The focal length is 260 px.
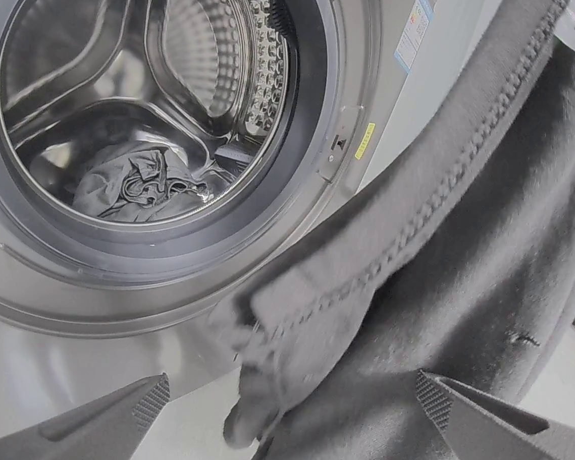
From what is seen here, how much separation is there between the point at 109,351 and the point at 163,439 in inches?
9.21

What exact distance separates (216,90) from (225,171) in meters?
0.17

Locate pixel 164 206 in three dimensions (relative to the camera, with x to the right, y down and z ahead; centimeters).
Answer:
(-18.2, -3.7, 36.8)

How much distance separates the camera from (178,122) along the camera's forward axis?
469 mm

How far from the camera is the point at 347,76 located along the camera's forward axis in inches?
11.48

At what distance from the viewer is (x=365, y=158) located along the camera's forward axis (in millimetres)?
406

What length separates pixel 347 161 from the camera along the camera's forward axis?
0.38 meters

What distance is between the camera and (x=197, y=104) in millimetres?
480

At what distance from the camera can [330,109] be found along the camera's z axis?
296mm

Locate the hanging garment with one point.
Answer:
(450,243)

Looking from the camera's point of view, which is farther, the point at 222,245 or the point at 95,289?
the point at 222,245

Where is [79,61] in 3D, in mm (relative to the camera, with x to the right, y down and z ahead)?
(-311, -260, 292)

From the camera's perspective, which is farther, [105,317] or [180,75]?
[180,75]

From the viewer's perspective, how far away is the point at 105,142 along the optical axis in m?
0.40

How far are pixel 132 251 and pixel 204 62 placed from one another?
0.40 metres

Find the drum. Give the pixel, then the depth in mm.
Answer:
(136, 80), 369 mm

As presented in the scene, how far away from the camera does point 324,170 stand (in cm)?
36.0

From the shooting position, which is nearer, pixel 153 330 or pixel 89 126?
pixel 153 330

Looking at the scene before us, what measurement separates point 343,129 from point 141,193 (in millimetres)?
306
